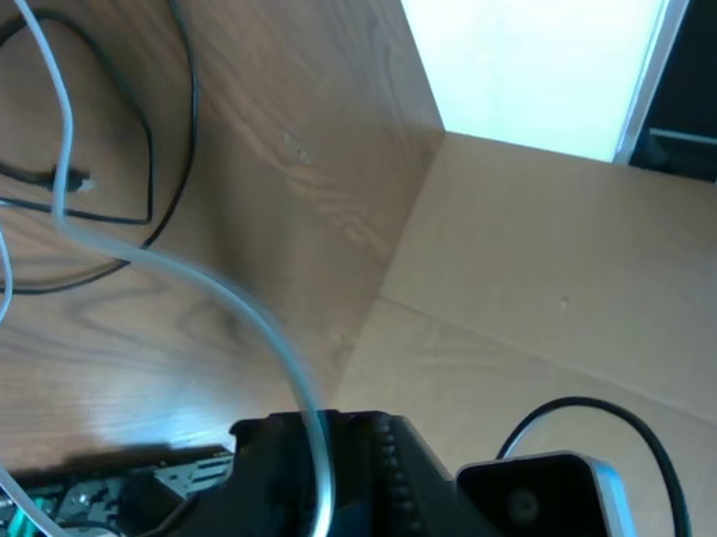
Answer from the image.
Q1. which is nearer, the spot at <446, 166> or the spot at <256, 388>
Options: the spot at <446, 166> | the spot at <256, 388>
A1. the spot at <256, 388>

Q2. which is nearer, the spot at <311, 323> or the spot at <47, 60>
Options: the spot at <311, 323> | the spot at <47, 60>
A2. the spot at <47, 60>

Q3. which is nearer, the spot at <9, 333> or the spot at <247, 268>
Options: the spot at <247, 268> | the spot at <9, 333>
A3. the spot at <9, 333>

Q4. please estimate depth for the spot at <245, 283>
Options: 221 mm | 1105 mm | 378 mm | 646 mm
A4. 646 mm

